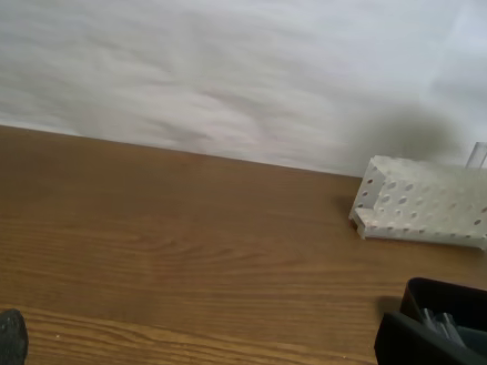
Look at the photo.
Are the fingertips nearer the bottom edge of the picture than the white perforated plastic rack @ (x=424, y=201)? Yes
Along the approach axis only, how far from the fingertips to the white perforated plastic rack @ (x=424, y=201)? 32.8 centimetres
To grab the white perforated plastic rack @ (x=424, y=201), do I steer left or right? Right
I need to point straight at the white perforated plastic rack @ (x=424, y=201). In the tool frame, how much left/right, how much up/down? Right: 26.6 centimetres, down: 12.0 centimetres
